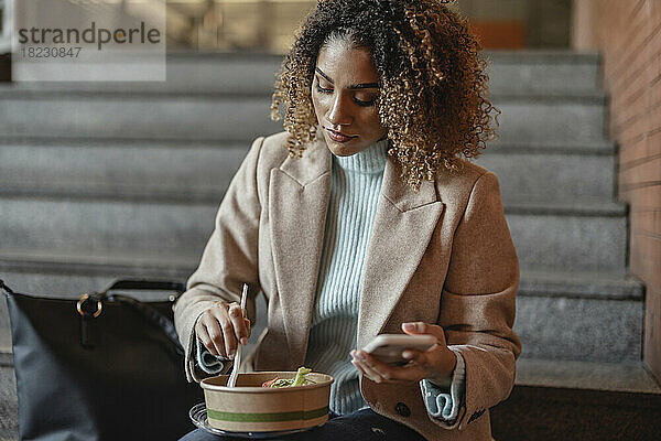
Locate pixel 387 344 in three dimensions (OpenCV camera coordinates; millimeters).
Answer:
(69, 152, 1037)

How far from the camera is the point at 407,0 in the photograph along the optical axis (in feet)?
4.21

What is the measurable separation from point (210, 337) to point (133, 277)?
81cm

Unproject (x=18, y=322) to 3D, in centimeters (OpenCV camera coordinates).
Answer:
(-54, 18, 147)

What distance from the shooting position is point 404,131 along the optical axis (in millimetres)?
1299

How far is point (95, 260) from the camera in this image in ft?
6.69

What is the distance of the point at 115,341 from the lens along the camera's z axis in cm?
148

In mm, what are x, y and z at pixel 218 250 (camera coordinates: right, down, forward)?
(-195, 53, 1479)

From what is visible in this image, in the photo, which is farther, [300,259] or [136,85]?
[136,85]

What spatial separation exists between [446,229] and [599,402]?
0.55m

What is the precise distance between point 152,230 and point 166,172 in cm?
30

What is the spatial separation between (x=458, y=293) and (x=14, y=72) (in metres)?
2.36

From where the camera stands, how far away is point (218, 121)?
2719 mm

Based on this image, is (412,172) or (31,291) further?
(31,291)

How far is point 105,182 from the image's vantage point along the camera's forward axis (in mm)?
2521

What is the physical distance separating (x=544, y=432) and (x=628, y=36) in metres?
1.10

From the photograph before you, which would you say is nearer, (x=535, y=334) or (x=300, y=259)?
(x=300, y=259)

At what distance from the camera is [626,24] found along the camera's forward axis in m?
2.26

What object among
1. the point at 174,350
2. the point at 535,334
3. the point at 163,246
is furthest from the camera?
the point at 163,246

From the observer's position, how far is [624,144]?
2182 millimetres

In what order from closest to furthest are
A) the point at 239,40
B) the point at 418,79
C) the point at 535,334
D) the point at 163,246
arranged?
the point at 418,79 → the point at 535,334 → the point at 163,246 → the point at 239,40

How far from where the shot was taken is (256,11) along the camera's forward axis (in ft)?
17.5

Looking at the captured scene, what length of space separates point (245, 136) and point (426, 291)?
1410 mm
